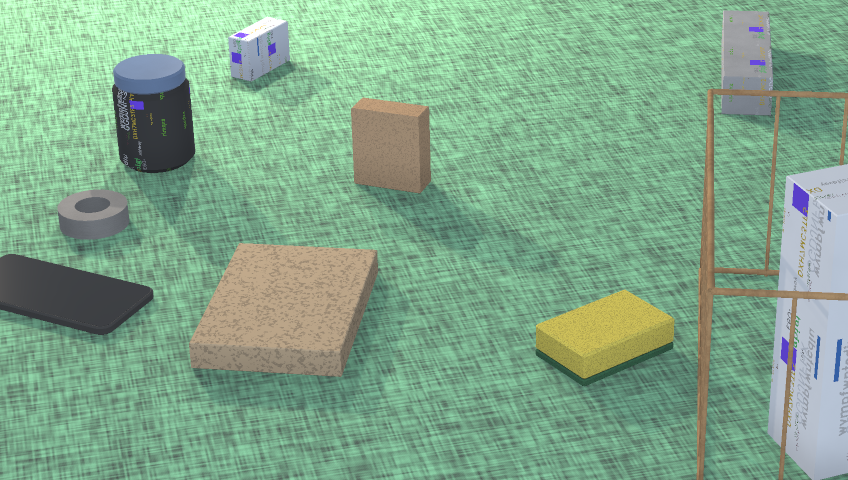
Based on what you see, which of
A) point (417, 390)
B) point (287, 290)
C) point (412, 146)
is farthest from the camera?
point (412, 146)

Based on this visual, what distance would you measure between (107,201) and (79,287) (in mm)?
145

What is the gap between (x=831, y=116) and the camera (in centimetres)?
188.4

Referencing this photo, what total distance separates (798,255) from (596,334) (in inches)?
8.64

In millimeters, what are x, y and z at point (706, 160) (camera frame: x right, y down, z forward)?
(225, -63, 1505)

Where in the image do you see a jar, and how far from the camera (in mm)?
(153, 113), 1771 mm

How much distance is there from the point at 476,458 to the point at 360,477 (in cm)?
8.6

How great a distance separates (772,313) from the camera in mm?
1543

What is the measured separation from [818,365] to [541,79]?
0.750 meters

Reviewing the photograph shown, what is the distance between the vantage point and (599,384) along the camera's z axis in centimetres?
145.4

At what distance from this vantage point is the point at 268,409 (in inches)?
56.45

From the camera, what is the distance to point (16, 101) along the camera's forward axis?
6.453ft

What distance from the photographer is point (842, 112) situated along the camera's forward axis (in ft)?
6.208

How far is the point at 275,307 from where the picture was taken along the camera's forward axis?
1524mm

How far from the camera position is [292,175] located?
1.794m

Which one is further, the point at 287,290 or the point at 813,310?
the point at 287,290

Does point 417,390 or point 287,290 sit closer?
point 417,390

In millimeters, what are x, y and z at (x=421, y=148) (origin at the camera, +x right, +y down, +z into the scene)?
(-2, -84, 1736)
